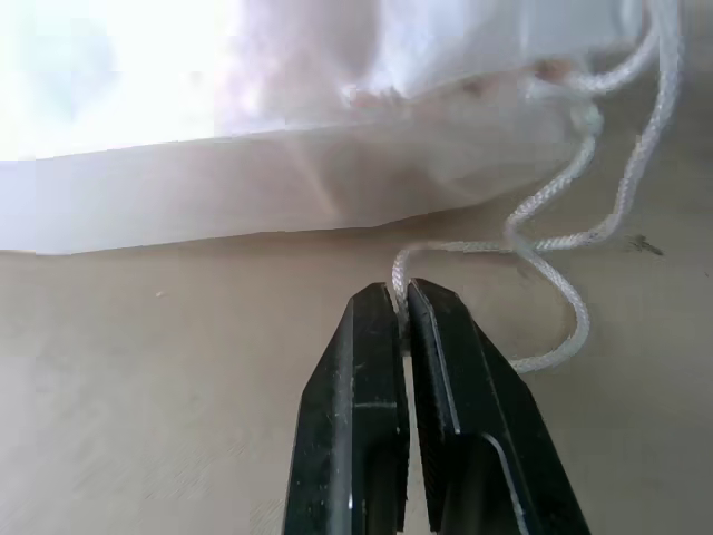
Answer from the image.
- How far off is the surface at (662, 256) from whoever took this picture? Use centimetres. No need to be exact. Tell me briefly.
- Relative to the camera, the surface at (662, 256) sits at a depth of 12 cm.
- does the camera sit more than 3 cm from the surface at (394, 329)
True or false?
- true
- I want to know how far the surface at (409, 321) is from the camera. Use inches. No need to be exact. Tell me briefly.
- From where the picture was taken, the surface at (409, 321) is about 3 in away.
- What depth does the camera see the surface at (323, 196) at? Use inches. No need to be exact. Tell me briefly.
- The distance between the lens and the surface at (323, 196) is 5 in.
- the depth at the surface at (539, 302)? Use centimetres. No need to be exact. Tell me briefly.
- The surface at (539, 302) appears at a camera distance of 13 cm.
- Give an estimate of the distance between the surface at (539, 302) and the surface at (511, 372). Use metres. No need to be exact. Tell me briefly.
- Between the surface at (539, 302) and the surface at (511, 372), the distance is 0.06 m.
